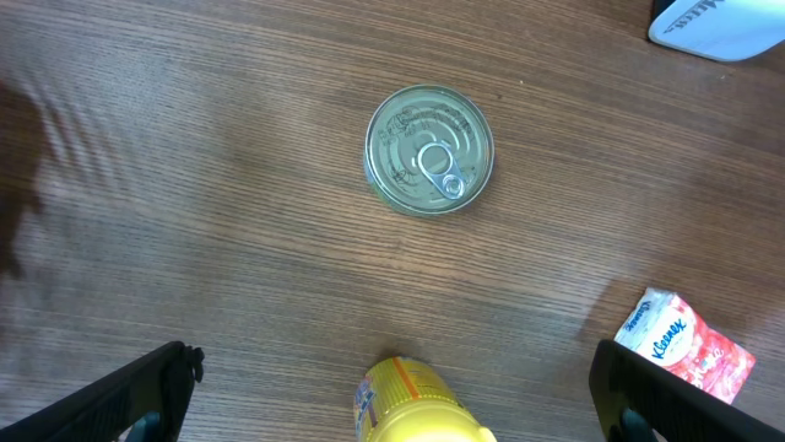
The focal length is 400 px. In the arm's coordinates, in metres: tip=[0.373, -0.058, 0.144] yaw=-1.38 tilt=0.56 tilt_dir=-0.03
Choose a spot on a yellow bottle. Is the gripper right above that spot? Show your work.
Yellow bottle: at (417, 411)
Where the gripper would land: (355, 298)
Gap right in the image ≈ 0.023 m
Gap up in the image ≈ -0.040 m
Image right, in the arm's axes = (cos(yaw), sin(yaw)) = (cos(-1.38), sin(-1.38)) = (0.190, -0.982)
Image up, in the arm's axes = (-sin(yaw), cos(yaw)) = (0.982, 0.190)
Move = gap right * image right + gap up * image up = 0.023 * (0.190, -0.982) + (-0.040) * (0.982, 0.190) = (-0.035, -0.030) m
New position = tip + move = (0.373, -0.058) + (-0.035, -0.030) = (0.338, -0.088) m
Distance to move = sqrt((-0.035)^2 + (-0.030)^2) = 0.046 m
Lined up (within 0.02 m)? 0.046 >= 0.02, so no
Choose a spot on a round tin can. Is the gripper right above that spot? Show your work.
Round tin can: at (429, 151)
Where the gripper would land: (355, 298)
Gap right in the image ≈ 0.038 m
Gap up in the image ≈ 0.086 m
Image right, in the arm's axes = (cos(yaw), sin(yaw)) = (cos(-1.38), sin(-1.38)) = (0.190, -0.982)
Image up, in the arm's axes = (-sin(yaw), cos(yaw)) = (0.982, 0.190)
Move = gap right * image right + gap up * image up = 0.038 * (0.190, -0.982) + 0.086 * (0.982, 0.190) = (0.092, -0.021) m
New position = tip + move = (0.373, -0.058) + (0.092, -0.021) = (0.465, -0.079) m
Distance to move = sqrt(0.092^2 + (-0.021)^2) = 0.094 m
Lined up (within 0.02 m)? 0.094 >= 0.02, so no
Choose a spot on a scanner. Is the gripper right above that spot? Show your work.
Scanner: at (724, 26)
Where the gripper would land: (355, 298)
Gap right in the image ≈ 0.239 m
Gap up in the image ≈ 0.183 m
Image right, in the arm's axes = (cos(yaw), sin(yaw)) = (cos(-1.38), sin(-1.38)) = (0.190, -0.982)
Image up, in the arm's axes = (-sin(yaw), cos(yaw)) = (0.982, 0.190)
Move = gap right * image right + gap up * image up = 0.239 * (0.190, -0.982) + 0.183 * (0.982, 0.190) = (0.225, -0.200) m
New position = tip + move = (0.373, -0.058) + (0.225, -0.200) = (0.598, -0.258) m
Distance to move = sqrt(0.225^2 + (-0.200)^2) = 0.301 m
Lined up (within 0.02 m)? 0.301 >= 0.02, so no
